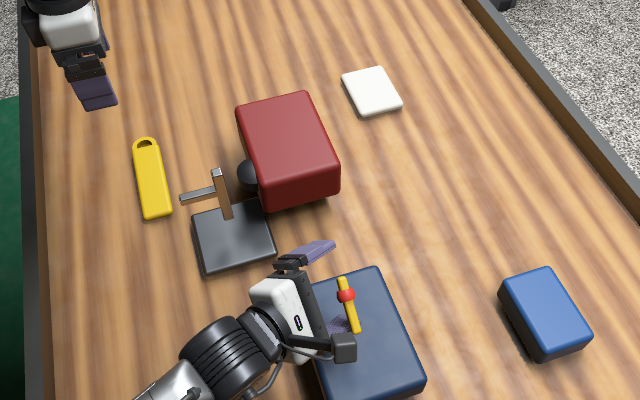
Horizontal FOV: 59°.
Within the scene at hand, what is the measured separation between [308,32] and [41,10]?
2.341ft

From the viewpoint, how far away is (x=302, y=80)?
1137mm

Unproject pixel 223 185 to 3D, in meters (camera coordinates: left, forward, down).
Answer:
(0.135, 0.791, -0.020)

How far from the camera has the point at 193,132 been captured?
3.480ft

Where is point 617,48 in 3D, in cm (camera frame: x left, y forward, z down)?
(-130.4, 248.0, -66.4)

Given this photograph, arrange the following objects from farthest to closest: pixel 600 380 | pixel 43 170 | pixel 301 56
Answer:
pixel 301 56
pixel 43 170
pixel 600 380

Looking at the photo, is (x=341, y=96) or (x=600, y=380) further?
(x=341, y=96)

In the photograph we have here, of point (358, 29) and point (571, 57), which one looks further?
point (571, 57)

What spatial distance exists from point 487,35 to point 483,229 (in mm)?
498

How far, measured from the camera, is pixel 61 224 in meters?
0.945

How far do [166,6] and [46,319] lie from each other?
772 mm

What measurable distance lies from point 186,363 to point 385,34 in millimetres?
876

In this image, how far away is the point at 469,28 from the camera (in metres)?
1.222

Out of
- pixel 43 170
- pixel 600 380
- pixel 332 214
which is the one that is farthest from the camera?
pixel 43 170

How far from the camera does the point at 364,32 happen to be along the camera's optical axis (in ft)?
4.006

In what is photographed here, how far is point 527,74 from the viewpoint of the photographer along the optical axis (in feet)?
3.641

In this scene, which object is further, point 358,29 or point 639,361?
point 358,29

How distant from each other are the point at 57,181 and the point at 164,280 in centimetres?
29.7

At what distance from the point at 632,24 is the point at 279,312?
261.2 centimetres

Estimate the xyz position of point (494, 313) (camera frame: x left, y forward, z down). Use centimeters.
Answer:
(-25.8, 83.7, 16.8)

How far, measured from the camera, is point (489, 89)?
3.647ft

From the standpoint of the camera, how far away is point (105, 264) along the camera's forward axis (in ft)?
2.949

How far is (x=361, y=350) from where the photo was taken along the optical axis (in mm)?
731
